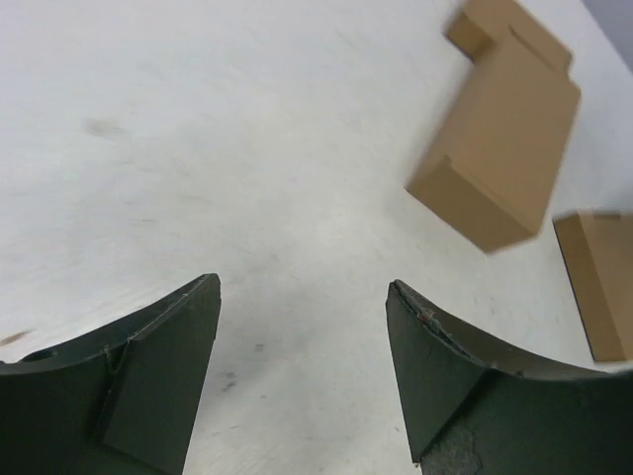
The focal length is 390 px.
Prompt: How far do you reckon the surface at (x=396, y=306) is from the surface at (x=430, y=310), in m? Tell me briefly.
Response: About 0.024 m apart.

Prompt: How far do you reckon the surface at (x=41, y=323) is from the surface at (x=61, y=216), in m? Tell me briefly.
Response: About 0.059 m apart.

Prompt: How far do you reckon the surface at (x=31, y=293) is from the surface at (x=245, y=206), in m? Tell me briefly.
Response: About 0.127 m apart.

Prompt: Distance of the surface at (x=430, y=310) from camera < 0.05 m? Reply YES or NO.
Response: NO.

